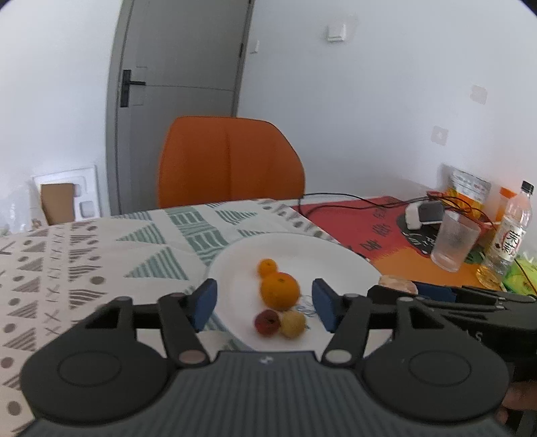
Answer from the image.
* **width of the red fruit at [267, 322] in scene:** 2.5 cm
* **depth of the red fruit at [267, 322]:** 21.4 cm
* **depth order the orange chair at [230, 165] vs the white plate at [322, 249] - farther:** the orange chair
